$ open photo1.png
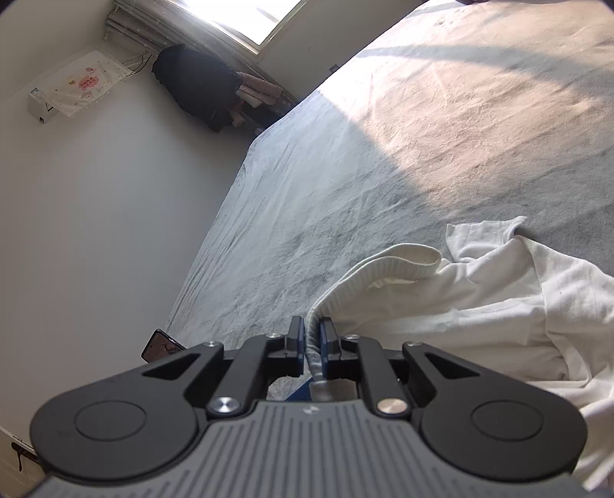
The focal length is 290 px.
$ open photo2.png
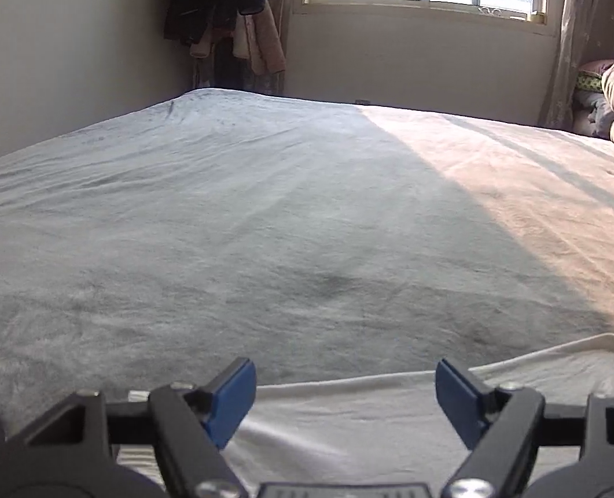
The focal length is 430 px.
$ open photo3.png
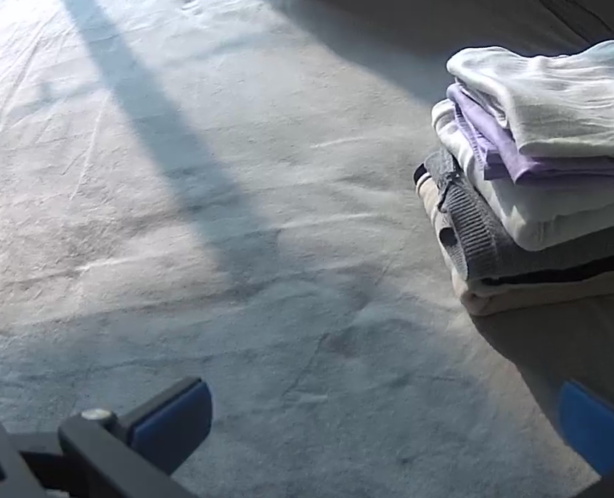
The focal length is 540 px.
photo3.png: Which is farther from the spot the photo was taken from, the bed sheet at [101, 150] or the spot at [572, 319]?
the bed sheet at [101, 150]
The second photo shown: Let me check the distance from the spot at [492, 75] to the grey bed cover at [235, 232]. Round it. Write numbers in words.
eighty-seven inches
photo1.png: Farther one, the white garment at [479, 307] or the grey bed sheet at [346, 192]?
the grey bed sheet
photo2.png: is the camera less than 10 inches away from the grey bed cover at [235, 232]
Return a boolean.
false
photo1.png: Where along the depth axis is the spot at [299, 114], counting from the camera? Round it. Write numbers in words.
forty-eight inches
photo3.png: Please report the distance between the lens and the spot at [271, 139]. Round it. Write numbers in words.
twenty-four inches
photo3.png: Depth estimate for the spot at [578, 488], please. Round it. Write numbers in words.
thirteen inches
